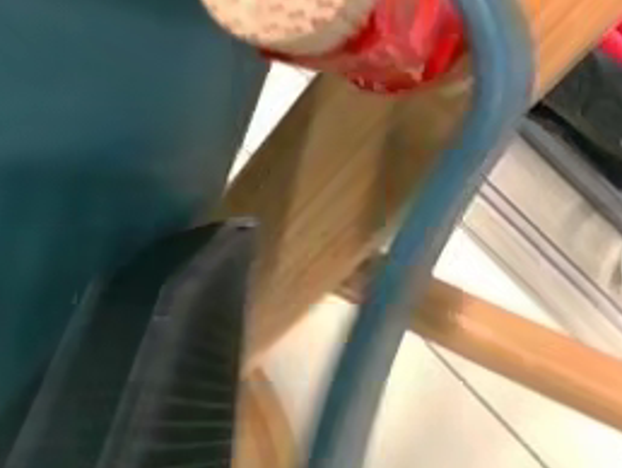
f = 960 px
Is it the spot at pixel (75, 114) or the spot at pixel (271, 276) that's closer to the camera? spot at pixel (75, 114)
Estimate how far from the lens the spot at pixel (107, 367) is. In cm, please. Digits only. 7.3
hey which is further back, the spot at pixel (555, 363) or the spot at pixel (133, 68) spot at pixel (555, 363)
